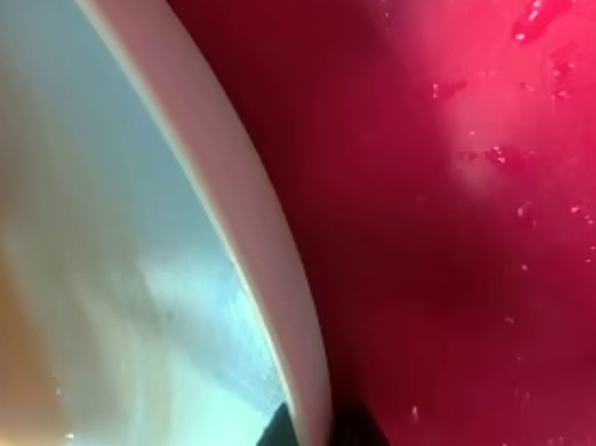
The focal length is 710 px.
Query: I want to know how far the point at (x=154, y=221) is from the camera.
1) 9.8 cm
2) 4.5 cm
Result: 1
Query: Range to the point at (x=222, y=109)?
1) 8.6 cm
2) 5.7 cm
3) 3.8 cm
4) 12.8 cm
Result: 1
Query: Which of the two, the point at (x=503, y=438) or the point at (x=22, y=416), is further from the camera?
1) the point at (x=503, y=438)
2) the point at (x=22, y=416)
Result: 2
Query: For this image, determine the depth of the point at (x=341, y=29).
1) 7.5 cm
2) 14.1 cm
Result: 1
Query: How far off is the point at (x=519, y=154) from whoever took this picture?
1) 5.1 cm
2) 7.1 cm
3) 10.0 cm
4) 3.6 cm
Result: 2
